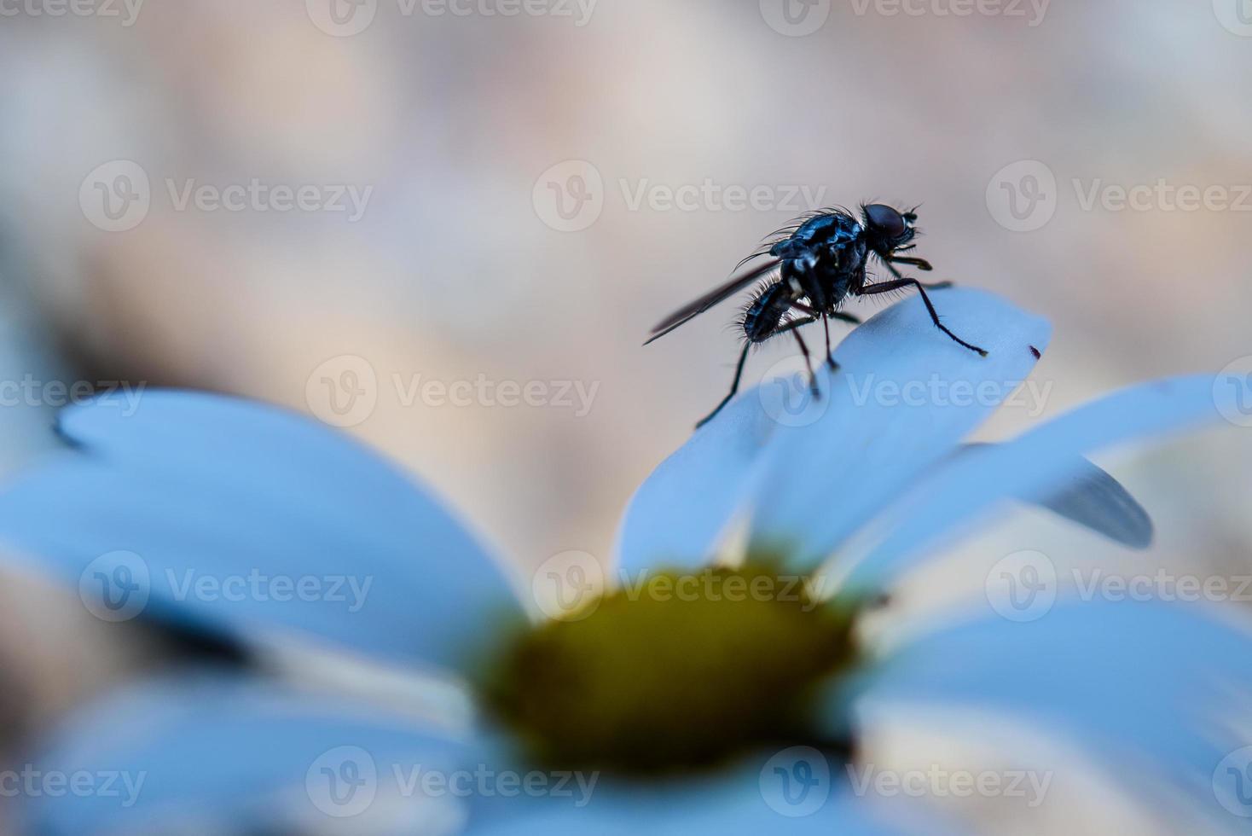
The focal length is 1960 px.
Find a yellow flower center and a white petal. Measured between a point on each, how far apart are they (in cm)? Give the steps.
Yellow flower center: at (674, 671), depth ≈ 5.2 cm
White petal: at (1024, 469), depth ≈ 5.1 cm
Offset in the image plane ≈ 1.1 cm
Depth offset = 5.2 − 5.1 = 0.1 cm
Total distance = √(offset in the image plane² + depth offset²) = √(1.1² + 0.1²) = 1.1 cm
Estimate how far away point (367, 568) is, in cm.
5.7
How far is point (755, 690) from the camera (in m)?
0.052
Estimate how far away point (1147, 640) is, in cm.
4.8
